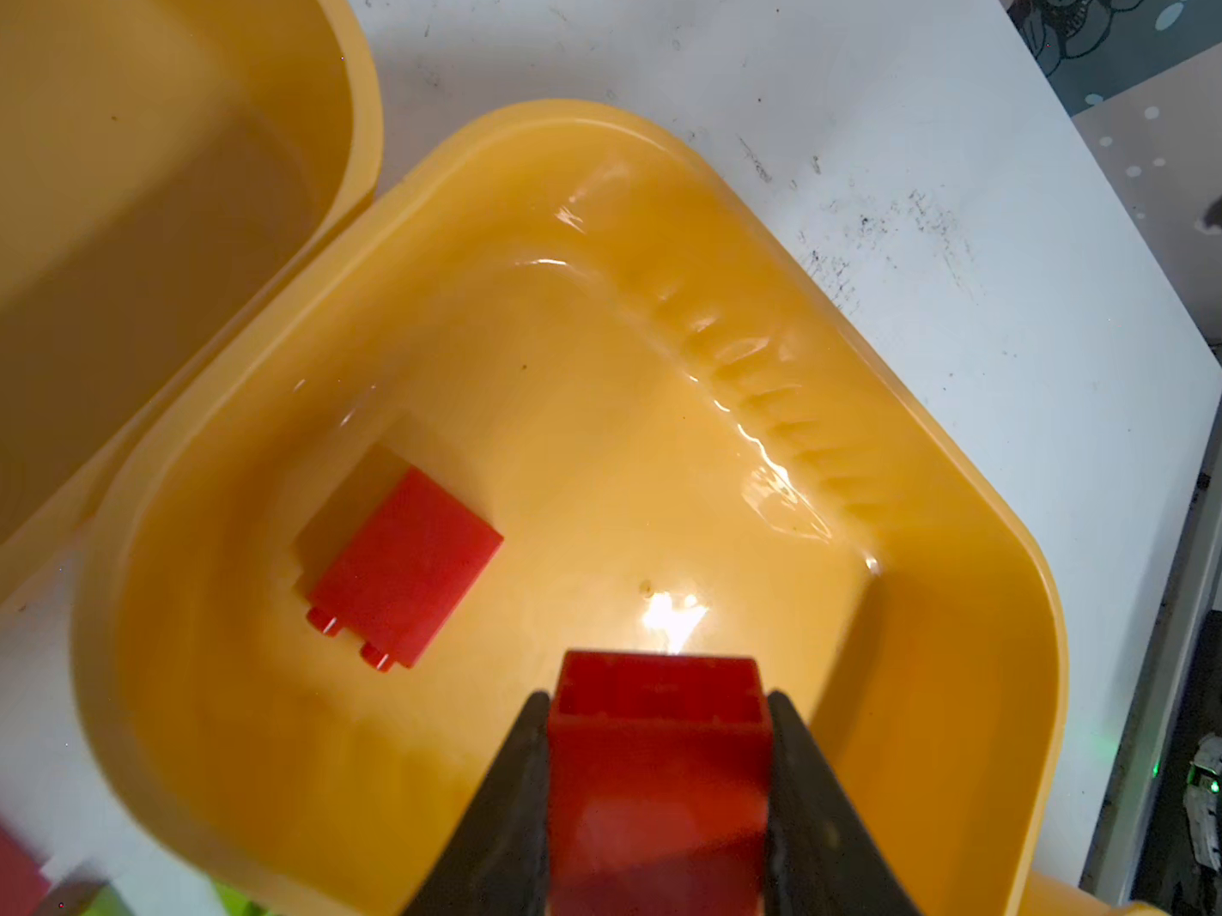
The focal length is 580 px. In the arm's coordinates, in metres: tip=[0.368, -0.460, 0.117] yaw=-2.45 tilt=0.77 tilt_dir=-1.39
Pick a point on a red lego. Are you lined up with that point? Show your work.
Red lego: pixel (659, 777)
Going straight down, the gripper lands at: (649, 723)
Offset right in the picture: about -0.005 m
Offset up in the picture: about -0.002 m
Picture right, in the arm's axes = (cos(yaw), sin(yaw)) = (cos(-2.45), sin(-2.45)) = (-0.770, -0.638)
Picture up, in the arm's axes = (-sin(yaw), cos(yaw)) = (0.638, -0.770)
Move = offset right * picture right + offset up * picture up = -0.005 * (-0.770, -0.638) + (-0.002) * (0.638, -0.770) = (0.003, 0.005) m
New position = tip + move = (0.368, -0.460) + (0.003, 0.005) = (0.371, -0.455) m
Length of the move = sqrt(0.003^2 + 0.005^2) = 0.006 m
Lined up (within 0.02 m)? 0.006 < 0.02, so yes
